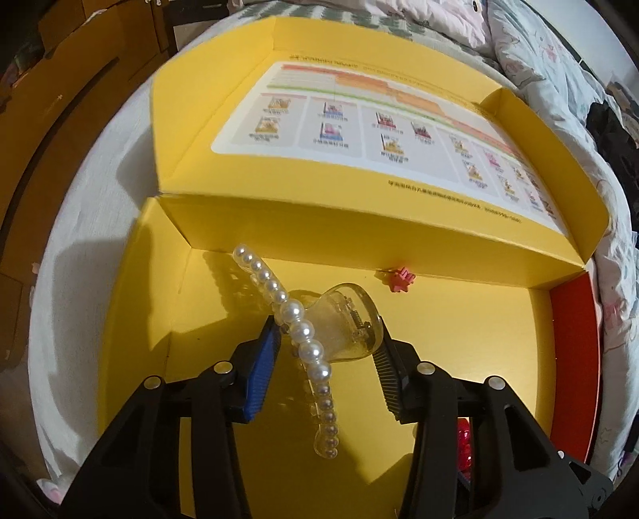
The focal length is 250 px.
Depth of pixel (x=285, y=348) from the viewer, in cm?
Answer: 12.7 cm
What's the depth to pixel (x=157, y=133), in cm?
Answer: 7.7 cm
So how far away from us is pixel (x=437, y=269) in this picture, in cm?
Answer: 14.4 cm
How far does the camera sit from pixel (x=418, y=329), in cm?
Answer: 13.8 cm
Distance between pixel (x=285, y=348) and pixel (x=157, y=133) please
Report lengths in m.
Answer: 0.123 m
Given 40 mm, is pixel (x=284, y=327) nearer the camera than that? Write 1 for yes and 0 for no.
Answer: 0
